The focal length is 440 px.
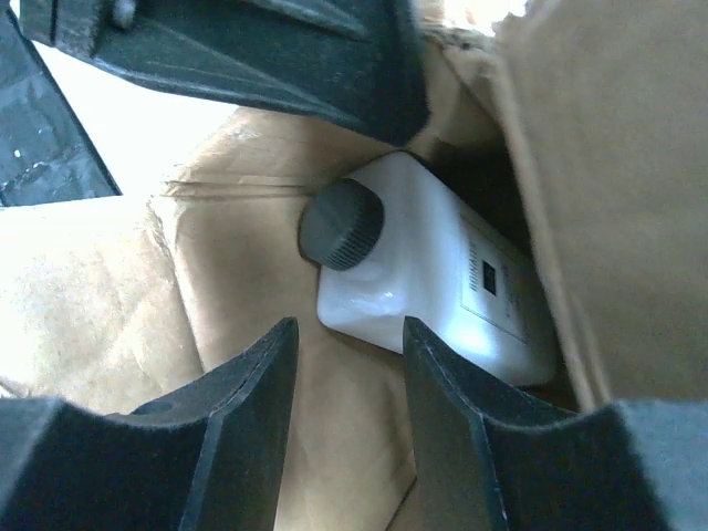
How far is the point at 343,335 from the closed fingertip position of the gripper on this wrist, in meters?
0.05

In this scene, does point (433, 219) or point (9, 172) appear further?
point (9, 172)

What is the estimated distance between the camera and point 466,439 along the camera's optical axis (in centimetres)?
6.7

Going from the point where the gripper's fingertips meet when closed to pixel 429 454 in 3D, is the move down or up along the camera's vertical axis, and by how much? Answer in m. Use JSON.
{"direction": "down", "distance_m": 0.023}

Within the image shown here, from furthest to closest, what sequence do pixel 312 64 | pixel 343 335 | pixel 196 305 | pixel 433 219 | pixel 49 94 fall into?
pixel 49 94, pixel 343 335, pixel 433 219, pixel 196 305, pixel 312 64

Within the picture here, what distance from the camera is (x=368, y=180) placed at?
178 millimetres

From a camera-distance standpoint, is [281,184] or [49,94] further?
[49,94]

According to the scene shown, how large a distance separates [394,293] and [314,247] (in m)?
0.04

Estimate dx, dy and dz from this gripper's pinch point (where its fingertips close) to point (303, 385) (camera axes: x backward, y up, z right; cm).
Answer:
(-2.8, -2.8, -1.9)

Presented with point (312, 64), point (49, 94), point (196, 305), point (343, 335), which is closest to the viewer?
point (312, 64)

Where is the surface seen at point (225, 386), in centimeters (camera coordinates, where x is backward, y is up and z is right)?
(-8.6, -2.3, -2.6)

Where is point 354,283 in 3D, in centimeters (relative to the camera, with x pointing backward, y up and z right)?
(-17.6, -0.5, 0.0)

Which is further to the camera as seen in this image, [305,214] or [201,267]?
[305,214]

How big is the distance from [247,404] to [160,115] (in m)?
0.26

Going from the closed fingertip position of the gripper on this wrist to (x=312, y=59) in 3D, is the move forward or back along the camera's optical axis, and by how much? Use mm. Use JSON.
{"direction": "back", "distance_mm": 54}

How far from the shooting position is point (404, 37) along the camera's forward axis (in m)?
0.09

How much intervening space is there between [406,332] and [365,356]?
2.69 inches

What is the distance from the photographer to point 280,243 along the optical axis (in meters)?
0.17

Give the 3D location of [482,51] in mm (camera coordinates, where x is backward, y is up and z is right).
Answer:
(-96, 49, 28)

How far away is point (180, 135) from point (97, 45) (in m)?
0.23

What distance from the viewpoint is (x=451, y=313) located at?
0.17 m

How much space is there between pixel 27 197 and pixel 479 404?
31.5 centimetres

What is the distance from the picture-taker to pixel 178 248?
142 mm

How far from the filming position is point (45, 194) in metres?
0.28

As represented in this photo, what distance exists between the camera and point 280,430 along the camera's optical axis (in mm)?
114

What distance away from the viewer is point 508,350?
7.53 inches
